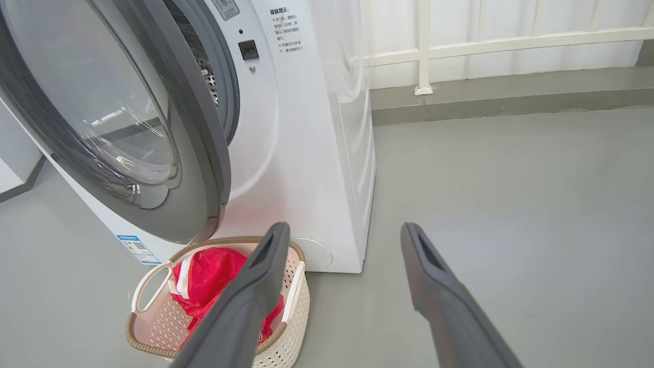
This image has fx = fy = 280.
Query: What's the spatial distance between the point at [262, 48] and the point at [487, 261], in meters? Roughly is fine.
Result: 0.61 m
Query: What depth does the camera see the point at [534, 285] at, in meters? Roughly is fine.
Result: 0.54 m
Query: Let me know the depth of the point at [351, 125]. Measure in meters. Roughly is fine.
Result: 0.54 m
Query: What depth would a depth sensor at the camera report for the point at [508, 193], in meters? Roughly is fine.
Result: 0.77 m
Query: Does the point at [448, 226] lie farther from the camera than the point at [262, 48]?
Result: yep
Query: Which is nearer in depth, the point at [349, 141] or the point at [487, 261]?
Result: the point at [349, 141]
